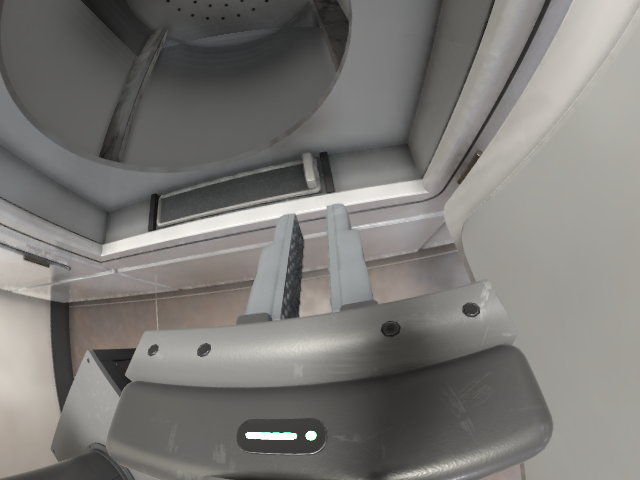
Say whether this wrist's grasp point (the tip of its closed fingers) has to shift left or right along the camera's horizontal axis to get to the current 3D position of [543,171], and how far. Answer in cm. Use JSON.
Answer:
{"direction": "right", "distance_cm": 14.9}

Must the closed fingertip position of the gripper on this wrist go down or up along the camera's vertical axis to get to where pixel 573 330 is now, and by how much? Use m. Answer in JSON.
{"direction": "down", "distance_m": 0.075}

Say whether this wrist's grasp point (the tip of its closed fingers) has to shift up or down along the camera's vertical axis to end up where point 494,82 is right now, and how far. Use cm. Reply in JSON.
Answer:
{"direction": "up", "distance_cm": 11.1}

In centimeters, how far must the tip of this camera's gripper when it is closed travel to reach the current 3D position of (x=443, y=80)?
19.8

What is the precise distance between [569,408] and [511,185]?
0.20 m

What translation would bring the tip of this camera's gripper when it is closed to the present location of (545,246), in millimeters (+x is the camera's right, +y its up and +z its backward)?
(167, -14, 4)

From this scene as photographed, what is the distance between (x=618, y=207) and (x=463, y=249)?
210 millimetres

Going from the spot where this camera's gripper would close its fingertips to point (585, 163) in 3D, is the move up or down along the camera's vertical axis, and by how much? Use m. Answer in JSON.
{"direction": "up", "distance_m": 0.033}

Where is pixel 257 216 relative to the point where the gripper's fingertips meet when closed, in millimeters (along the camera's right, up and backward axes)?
(-80, 22, -198)

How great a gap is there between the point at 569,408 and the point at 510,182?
0.20 m

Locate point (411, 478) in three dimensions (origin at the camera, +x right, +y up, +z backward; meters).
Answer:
(0.016, -0.041, -0.032)

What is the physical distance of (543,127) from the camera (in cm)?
13.0

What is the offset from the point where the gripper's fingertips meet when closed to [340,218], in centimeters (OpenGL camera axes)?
(1.3, 0.1, 2.3)

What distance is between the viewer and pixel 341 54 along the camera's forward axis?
0.33 metres

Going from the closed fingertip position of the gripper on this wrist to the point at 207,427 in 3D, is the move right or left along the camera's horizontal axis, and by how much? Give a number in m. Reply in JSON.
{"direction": "left", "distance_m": 0.022}

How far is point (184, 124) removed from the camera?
0.48m

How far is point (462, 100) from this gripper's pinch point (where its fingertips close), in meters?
0.17

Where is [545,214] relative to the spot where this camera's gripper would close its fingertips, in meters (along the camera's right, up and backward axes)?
(0.159, 0.008, 0.012)

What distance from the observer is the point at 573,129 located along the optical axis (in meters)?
0.10

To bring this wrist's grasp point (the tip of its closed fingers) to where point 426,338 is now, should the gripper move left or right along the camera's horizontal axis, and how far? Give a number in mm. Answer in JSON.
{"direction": "right", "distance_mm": 27}
